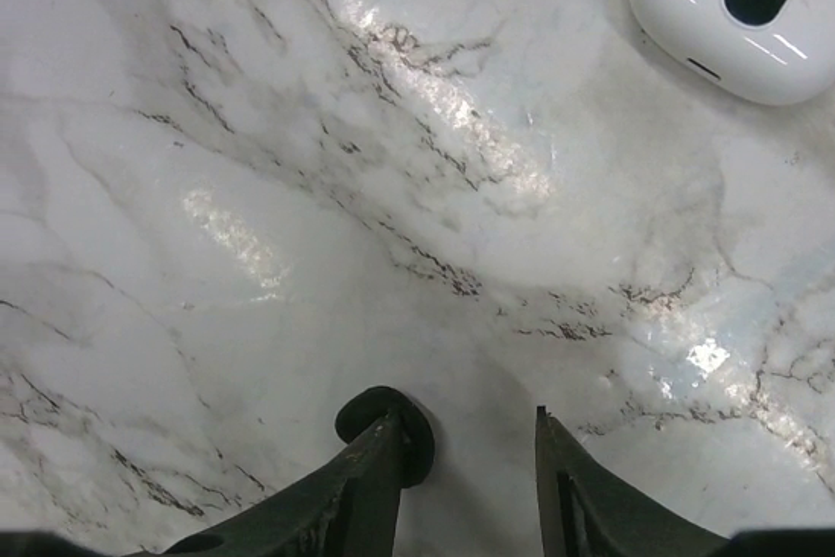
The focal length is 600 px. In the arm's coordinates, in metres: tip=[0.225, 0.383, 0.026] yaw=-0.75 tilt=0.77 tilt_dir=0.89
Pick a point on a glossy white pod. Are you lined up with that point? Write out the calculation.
Glossy white pod: at (761, 40)
Spot straight below the gripper: (471, 423)
Error right in the picture ~ 0.065 m
Error up in the picture ~ 0.087 m
Picture right, in the arm's axes = (cos(yaw), sin(yaw)) = (cos(-0.75), sin(-0.75)) = (0.732, -0.682)
Picture up, in the arm's axes = (-sin(yaw), cos(yaw)) = (0.682, 0.732)
Move = error right * picture right + error up * picture up = 0.065 * (0.732, -0.682) + 0.087 * (0.682, 0.732) = (0.107, 0.019) m
Goal = tip + move = (0.225, 0.383) + (0.107, 0.019) = (0.332, 0.402) m
Distance to move = sqrt(0.107**2 + 0.019**2) = 0.109 m
Lined up (within 0.02 m)? 0.109 >= 0.02, so no
